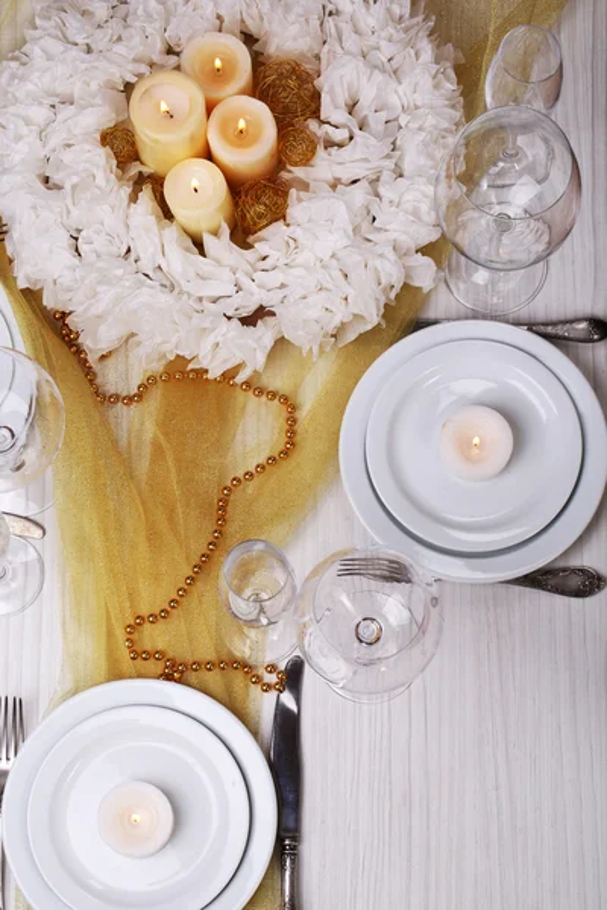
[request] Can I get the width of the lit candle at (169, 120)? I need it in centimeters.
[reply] approximately 6.5 centimeters
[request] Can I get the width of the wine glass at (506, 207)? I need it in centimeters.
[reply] approximately 11.9 centimeters
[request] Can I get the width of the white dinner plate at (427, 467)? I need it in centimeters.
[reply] approximately 18.3 centimeters
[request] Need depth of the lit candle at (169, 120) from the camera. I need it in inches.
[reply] approximately 47.2 inches
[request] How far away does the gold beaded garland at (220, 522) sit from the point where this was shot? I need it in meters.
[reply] approximately 1.204 meters
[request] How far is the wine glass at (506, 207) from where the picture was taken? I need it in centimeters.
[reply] approximately 119.3 centimeters
